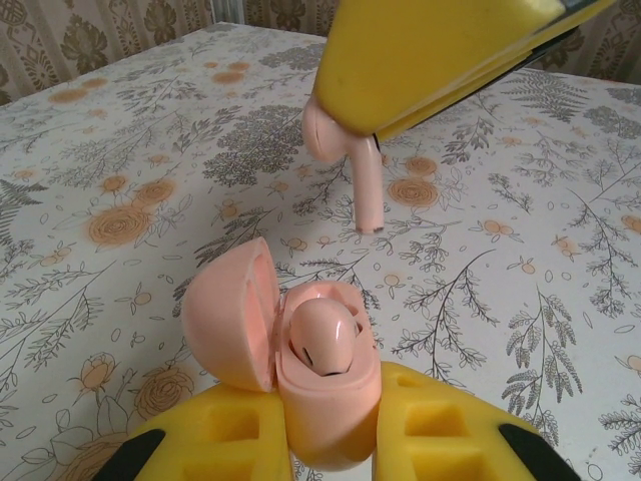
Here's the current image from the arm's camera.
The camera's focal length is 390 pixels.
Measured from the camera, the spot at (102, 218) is 28.2 centimetres away.
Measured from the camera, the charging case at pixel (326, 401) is 6.7 centimetres away.
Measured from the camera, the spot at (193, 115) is 40.6 centimetres away.
